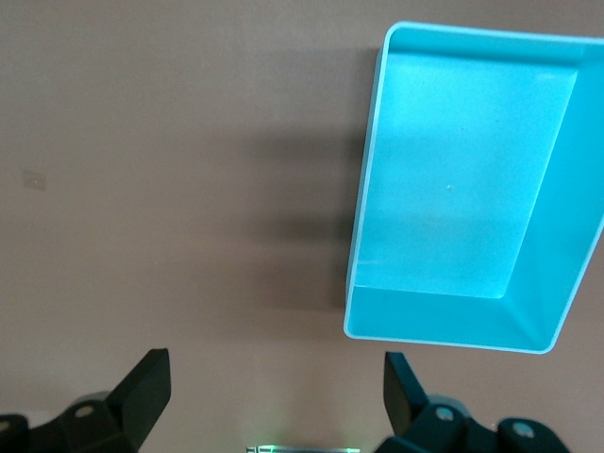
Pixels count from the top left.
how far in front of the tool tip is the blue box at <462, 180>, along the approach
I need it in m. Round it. 0.29 m
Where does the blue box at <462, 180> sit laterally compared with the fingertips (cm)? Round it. right by 21 cm
